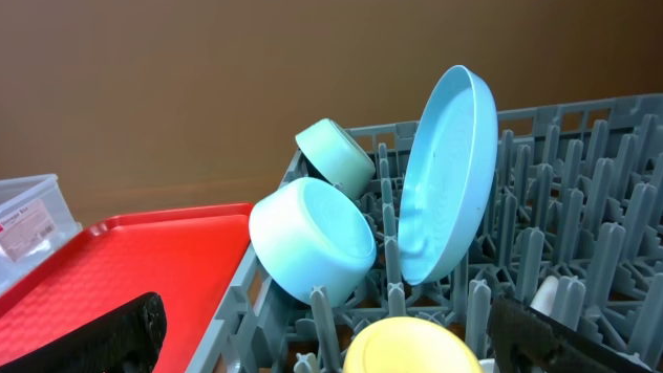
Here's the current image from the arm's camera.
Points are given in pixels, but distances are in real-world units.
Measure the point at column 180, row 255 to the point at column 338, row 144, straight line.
25.6cm.
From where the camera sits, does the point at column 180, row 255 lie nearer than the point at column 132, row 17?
Yes.
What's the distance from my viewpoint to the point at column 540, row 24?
49.3cm.
